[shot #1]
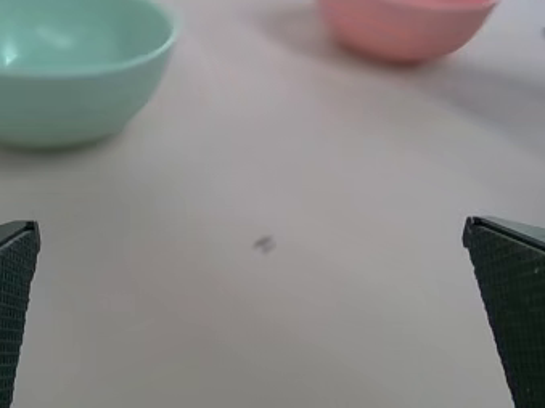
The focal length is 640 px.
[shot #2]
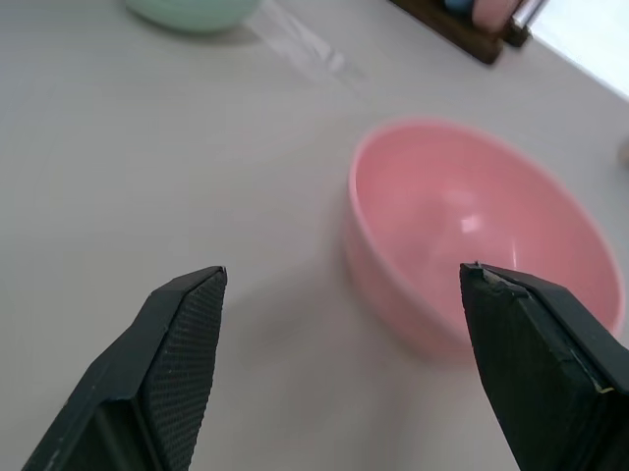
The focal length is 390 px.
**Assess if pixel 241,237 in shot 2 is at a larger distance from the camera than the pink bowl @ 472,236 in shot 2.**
No

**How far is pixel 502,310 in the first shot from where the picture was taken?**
0.098 metres

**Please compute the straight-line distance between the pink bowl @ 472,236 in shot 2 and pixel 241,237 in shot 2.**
0.140 metres

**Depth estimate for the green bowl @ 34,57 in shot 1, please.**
0.352 metres

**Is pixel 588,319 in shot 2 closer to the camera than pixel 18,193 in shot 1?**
Yes

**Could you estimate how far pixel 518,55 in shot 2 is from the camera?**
0.483 metres

